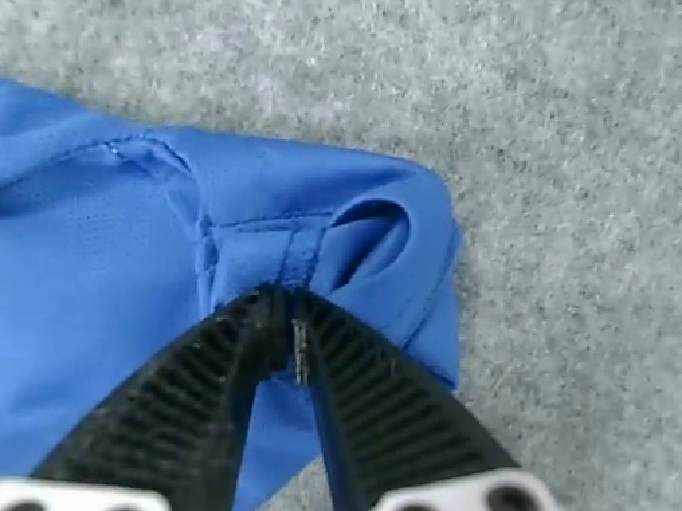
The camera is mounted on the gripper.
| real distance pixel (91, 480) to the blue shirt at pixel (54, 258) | 5.8 cm |
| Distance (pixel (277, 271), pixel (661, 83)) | 10.7 cm |
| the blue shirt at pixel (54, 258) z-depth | 12.4 cm |
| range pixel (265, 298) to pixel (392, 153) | 4.7 cm |
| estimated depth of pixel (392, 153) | 14.3 cm |
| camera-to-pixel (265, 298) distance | 12.5 cm |
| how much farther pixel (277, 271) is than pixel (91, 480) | 5.0 cm |
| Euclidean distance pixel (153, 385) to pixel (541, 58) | 11.4 cm |
